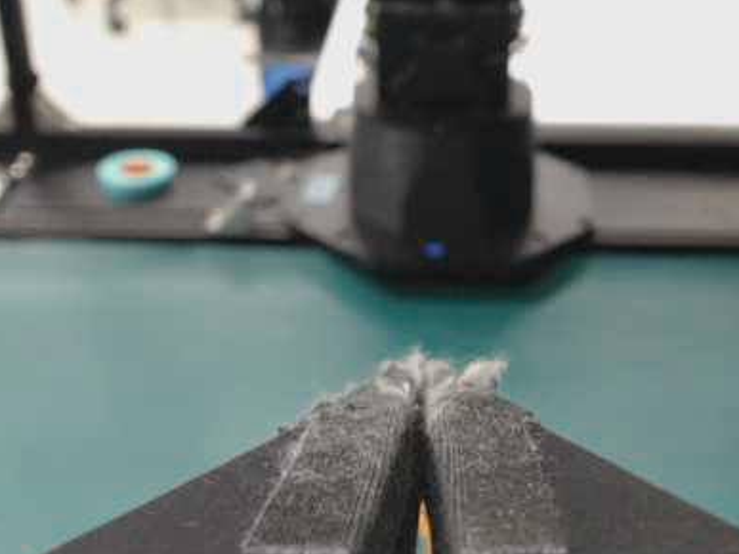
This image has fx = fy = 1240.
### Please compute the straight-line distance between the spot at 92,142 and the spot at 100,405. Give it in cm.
I get 35.3 cm.

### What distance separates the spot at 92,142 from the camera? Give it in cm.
It's about 97.2 cm away.

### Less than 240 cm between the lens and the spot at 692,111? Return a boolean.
true

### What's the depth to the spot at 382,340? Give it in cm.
Somewhere near 73.9 cm.

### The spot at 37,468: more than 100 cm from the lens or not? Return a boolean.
false

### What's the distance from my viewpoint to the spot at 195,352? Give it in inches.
It's 28.5 in away.

